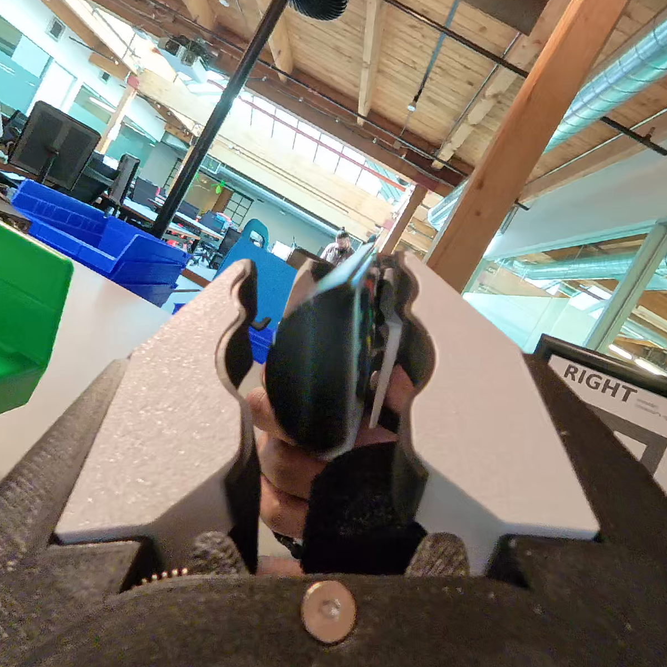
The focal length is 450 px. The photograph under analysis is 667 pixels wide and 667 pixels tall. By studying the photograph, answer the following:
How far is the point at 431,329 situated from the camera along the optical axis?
0.100m

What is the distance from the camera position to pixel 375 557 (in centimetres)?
17.3

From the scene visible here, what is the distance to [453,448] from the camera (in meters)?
0.074

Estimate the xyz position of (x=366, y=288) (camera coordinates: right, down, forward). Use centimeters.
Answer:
(1.1, -1.5, 14.7)

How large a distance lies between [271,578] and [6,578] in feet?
0.114

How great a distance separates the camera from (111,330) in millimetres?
475

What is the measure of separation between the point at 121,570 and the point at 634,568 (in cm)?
6.6

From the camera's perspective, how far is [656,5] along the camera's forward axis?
98.43 inches

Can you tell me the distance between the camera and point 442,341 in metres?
0.096

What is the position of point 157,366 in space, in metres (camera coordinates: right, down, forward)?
(-0.036, 0.007, 0.091)

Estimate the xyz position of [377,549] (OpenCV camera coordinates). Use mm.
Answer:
(16, 80, 171)

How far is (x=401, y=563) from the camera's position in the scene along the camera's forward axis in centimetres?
17.4

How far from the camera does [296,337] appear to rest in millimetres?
143

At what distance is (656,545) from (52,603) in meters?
0.078

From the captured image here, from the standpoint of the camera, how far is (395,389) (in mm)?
205
